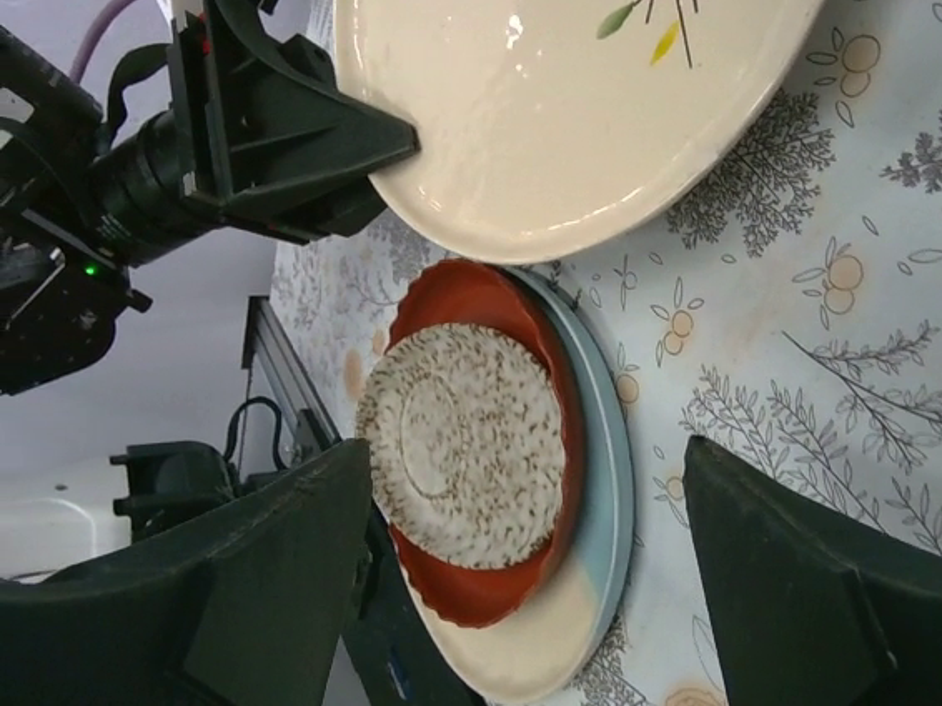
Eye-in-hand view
the plate at <571, 95> distance along gripper axis	12.9 cm.
